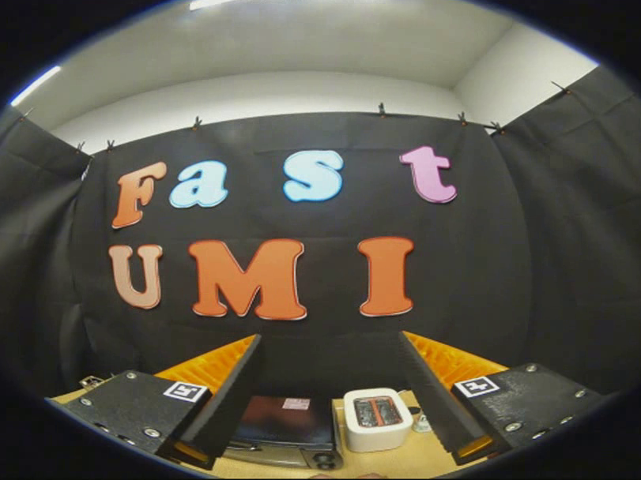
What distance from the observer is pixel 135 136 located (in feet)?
6.01

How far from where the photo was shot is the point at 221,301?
2.589ft

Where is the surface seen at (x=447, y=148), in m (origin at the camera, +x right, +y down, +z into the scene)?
(0.554, -0.470, 0.976)

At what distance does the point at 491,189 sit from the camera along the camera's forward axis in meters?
0.93

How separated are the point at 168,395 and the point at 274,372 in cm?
80.1

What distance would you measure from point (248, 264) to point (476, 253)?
2.743ft

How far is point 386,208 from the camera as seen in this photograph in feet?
2.90

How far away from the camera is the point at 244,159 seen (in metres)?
0.91

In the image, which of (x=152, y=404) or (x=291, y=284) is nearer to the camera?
(x=152, y=404)

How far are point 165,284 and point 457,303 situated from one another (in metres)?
1.05

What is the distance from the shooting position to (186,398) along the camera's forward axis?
6.6 centimetres

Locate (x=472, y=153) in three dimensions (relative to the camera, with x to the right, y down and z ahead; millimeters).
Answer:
(689, -463, 981)

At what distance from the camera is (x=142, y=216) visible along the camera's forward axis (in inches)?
33.10

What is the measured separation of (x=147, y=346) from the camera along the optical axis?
0.73m

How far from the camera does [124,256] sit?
80.5 centimetres

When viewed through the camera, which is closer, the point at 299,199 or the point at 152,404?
the point at 152,404

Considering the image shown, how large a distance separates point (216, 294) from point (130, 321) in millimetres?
421

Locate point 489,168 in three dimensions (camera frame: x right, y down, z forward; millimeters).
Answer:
(764, -382, 957)

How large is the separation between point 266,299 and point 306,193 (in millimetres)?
431

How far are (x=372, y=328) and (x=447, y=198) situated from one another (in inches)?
24.58

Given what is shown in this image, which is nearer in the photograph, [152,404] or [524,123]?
[152,404]
